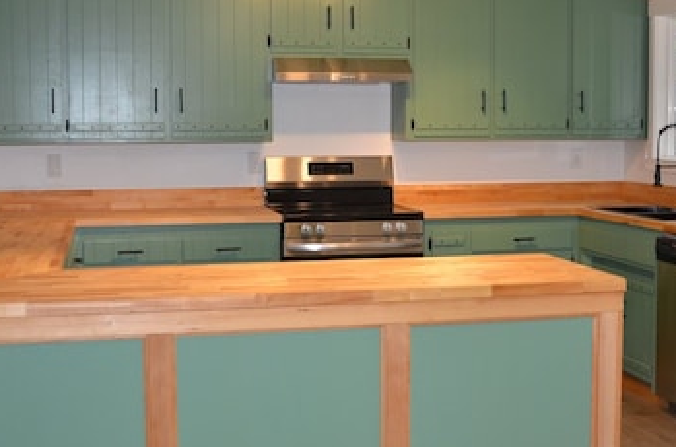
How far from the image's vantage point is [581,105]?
19.0 feet

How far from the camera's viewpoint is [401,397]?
285 cm

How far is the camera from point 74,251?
15.8 feet

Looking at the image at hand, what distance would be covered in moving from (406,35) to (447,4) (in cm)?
30

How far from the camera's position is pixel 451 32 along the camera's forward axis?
5.59 meters

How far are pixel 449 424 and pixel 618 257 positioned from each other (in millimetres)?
2507

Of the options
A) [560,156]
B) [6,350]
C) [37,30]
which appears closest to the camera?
[6,350]

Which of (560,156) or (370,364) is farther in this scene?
(560,156)

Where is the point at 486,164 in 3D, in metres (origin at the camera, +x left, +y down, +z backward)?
(-0.92, -0.37, -6.04)

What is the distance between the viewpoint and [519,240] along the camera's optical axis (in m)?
5.41

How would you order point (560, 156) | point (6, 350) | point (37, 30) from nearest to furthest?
point (6, 350)
point (37, 30)
point (560, 156)

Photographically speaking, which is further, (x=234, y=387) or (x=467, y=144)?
(x=467, y=144)

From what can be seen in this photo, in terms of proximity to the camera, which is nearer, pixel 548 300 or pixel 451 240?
pixel 548 300

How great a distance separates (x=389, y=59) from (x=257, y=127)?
2.77 ft

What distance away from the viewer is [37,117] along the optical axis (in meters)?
5.24

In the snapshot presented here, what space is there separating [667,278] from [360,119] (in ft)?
6.84

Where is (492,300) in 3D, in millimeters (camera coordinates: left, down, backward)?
(-453, 224, -2865)

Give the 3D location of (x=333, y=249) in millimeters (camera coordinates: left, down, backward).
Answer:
(24, 137, -5161)

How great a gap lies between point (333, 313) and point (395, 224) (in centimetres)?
250

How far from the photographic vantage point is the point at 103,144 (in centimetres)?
541

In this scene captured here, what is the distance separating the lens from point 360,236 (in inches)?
205

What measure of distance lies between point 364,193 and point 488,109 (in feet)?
2.90

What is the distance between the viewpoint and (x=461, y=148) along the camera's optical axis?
6.01 meters
